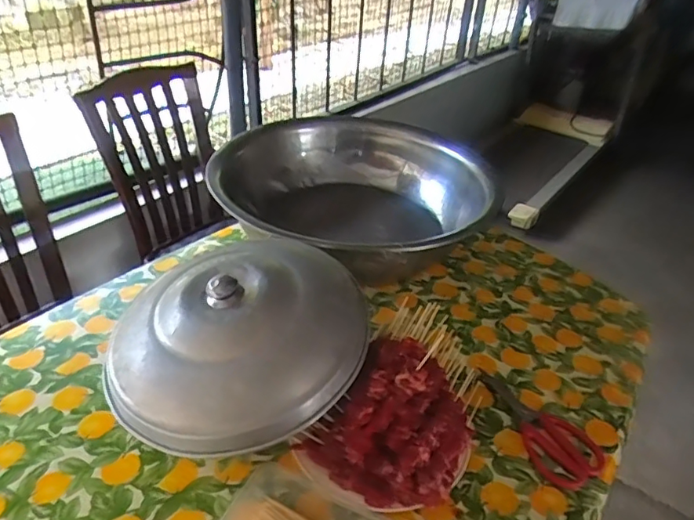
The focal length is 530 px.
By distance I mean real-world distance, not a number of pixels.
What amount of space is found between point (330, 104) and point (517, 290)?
1.69 m

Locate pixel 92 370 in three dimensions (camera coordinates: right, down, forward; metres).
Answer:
(-0.403, 0.176, 0.833)

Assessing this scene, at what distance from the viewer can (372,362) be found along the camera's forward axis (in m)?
0.73

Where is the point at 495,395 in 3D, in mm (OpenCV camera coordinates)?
(237, 215, 850)

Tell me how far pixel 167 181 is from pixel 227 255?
1.01 metres

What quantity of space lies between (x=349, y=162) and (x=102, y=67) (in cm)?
79.7

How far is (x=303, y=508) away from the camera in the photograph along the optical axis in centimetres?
67.7

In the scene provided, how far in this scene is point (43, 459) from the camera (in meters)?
0.70

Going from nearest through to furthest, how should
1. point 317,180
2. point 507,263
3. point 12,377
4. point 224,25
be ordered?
point 12,377 → point 507,263 → point 317,180 → point 224,25

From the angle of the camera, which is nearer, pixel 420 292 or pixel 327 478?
pixel 327 478

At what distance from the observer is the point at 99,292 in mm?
991

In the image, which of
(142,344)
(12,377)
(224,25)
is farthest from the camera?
(224,25)

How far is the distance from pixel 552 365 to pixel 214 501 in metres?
0.60

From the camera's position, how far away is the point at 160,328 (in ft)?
2.25

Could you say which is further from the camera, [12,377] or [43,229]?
[43,229]

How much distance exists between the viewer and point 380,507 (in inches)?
25.74

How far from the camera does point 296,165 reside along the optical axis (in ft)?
4.33

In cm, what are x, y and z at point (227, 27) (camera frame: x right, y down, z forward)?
(-39.4, -76.9, 174.8)

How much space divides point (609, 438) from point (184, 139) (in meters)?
1.44

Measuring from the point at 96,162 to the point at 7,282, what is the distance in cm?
48.6

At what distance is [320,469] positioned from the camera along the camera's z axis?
0.69 m

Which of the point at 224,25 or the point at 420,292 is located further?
the point at 224,25

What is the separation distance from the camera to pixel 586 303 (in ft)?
3.58
